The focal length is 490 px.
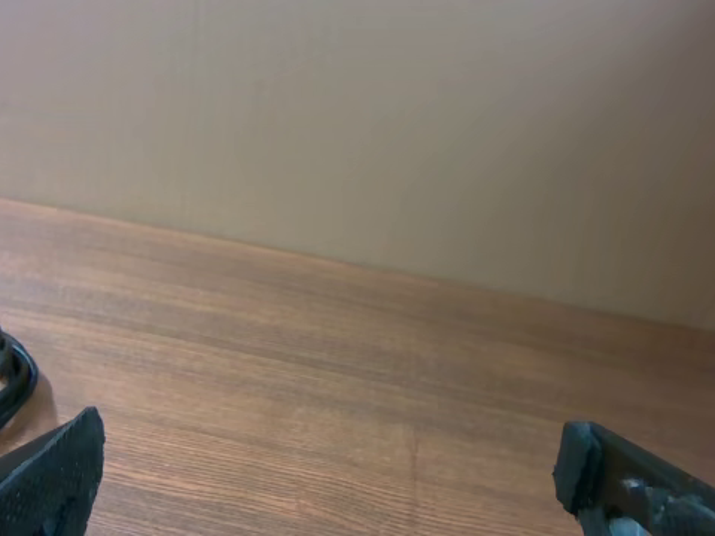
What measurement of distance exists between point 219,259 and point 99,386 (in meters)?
0.242

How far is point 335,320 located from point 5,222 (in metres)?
0.408

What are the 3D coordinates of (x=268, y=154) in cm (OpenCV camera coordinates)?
(-10.9, -13.9, 58.6)

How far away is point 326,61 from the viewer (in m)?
0.544

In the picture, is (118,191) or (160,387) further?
(118,191)

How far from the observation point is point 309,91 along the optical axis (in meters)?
0.556

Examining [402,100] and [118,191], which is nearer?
[402,100]

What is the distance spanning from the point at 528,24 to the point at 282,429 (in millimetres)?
485

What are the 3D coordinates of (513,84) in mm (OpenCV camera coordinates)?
(176, -209, 552)

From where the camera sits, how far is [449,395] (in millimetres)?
424

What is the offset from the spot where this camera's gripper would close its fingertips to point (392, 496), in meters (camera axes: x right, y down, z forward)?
(0.026, 0.114, 0.219)

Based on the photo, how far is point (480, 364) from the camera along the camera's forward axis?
0.479 m

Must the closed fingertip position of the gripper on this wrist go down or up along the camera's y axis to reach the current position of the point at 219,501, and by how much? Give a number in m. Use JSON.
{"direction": "down", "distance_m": 0.105}

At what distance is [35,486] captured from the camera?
71mm

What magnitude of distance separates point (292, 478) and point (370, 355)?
0.163m

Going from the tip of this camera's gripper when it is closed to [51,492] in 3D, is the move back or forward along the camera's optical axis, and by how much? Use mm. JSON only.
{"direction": "back", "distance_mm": 19}

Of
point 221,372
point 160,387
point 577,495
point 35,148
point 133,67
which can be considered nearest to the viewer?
point 577,495

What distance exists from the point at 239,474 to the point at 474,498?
157 mm

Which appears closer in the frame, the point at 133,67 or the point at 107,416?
the point at 107,416

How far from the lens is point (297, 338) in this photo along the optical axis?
0.455 meters

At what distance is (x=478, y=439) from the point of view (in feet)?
1.246

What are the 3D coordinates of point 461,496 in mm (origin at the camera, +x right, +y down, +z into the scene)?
(69, 153, 326)

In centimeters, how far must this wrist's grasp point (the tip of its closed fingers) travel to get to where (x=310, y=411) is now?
28.6

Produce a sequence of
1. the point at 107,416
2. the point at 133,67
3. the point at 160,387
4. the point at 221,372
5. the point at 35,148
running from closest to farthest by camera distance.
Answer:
1. the point at 107,416
2. the point at 160,387
3. the point at 221,372
4. the point at 133,67
5. the point at 35,148

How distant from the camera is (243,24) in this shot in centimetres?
52.9

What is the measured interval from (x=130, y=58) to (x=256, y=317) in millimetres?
341

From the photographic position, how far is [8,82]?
55.6 cm
